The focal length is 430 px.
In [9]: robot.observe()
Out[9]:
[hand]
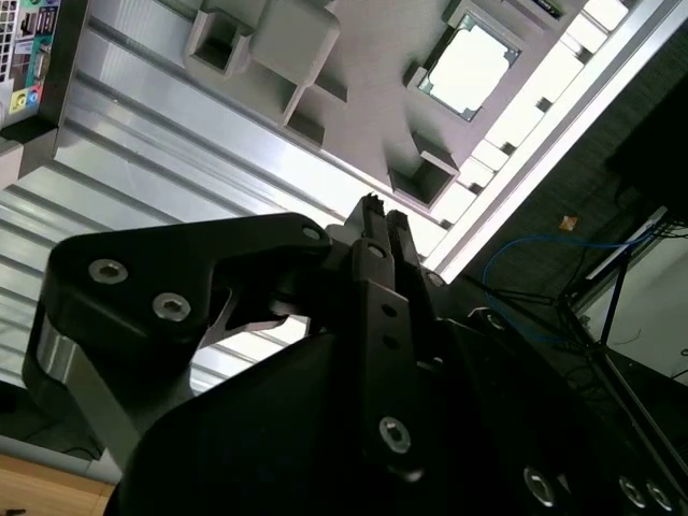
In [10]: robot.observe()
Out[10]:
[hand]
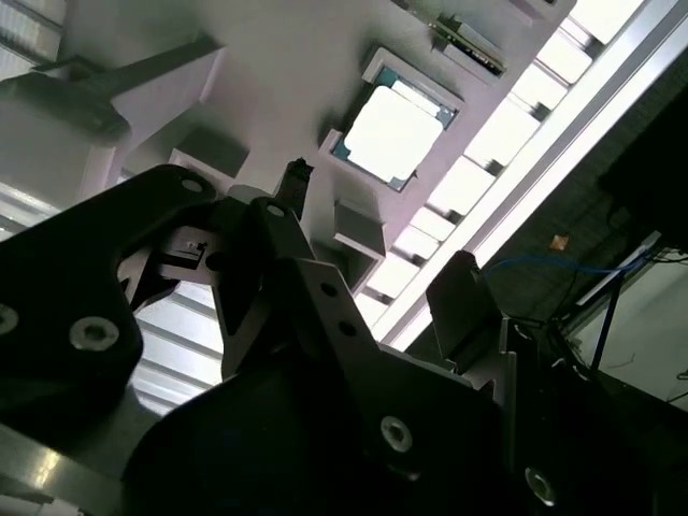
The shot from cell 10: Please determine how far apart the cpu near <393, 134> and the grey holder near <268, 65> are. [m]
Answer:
About 0.076 m
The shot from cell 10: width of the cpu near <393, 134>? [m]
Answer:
About 0.043 m
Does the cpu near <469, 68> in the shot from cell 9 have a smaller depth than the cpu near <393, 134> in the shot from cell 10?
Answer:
No
